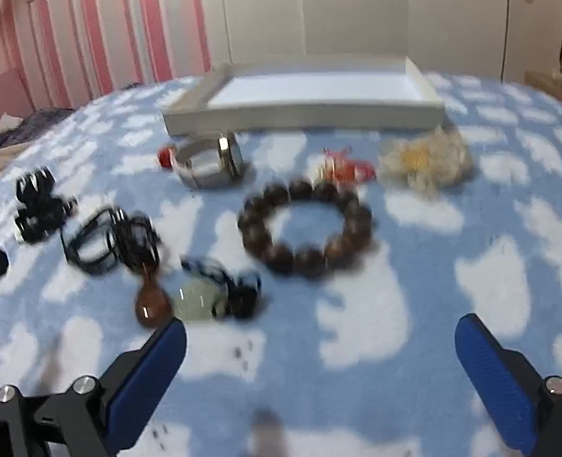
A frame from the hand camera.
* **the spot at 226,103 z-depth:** 44 centimeters
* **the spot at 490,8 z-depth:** 80 centimeters
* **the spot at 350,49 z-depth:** 107 centimeters
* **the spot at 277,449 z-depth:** 12 centimeters
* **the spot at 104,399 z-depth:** 7 centimeters
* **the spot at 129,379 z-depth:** 7 centimeters
